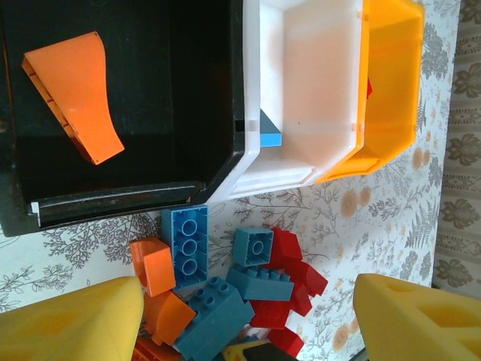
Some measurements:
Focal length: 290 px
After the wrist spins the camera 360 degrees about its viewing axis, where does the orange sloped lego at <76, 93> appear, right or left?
Left.
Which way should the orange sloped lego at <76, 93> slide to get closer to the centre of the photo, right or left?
Right.
